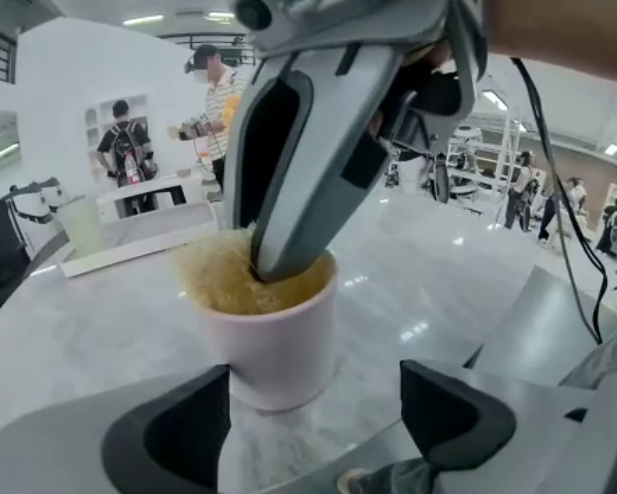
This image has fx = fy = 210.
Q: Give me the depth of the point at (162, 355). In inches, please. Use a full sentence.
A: The point at (162, 355) has a depth from the camera of 6.1 in.
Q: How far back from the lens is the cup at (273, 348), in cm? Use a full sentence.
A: The camera sees the cup at (273, 348) at a depth of 9.0 cm.
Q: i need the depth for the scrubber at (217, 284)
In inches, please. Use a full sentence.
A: The scrubber at (217, 284) appears at a camera distance of 4.1 in.
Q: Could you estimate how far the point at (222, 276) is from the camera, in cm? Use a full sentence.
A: The point at (222, 276) lies at roughly 10.5 cm from the camera.
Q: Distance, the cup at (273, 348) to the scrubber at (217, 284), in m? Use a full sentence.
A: Going straight from the cup at (273, 348) to the scrubber at (217, 284) covers 0.044 m.
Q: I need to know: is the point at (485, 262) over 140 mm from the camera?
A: Yes.
